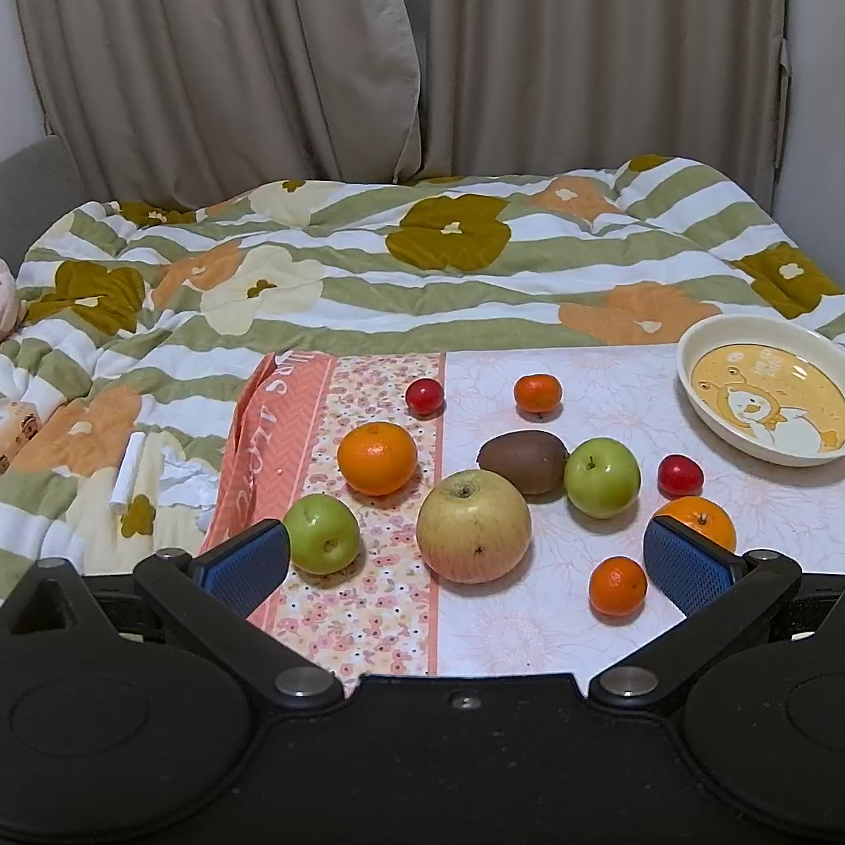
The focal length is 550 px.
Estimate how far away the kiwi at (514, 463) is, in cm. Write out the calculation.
Real size ≈ 6.3 cm
Opposite edges: (477, 463), (566, 463)
Size in pixels = 566 − 477 = 89 px
Distance from the camera = focal length × real size / size in pixels = 550 × 6.3 / 89 = 38.9 cm
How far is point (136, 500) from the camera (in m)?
0.637
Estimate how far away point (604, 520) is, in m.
0.374
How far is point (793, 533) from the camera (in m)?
0.346
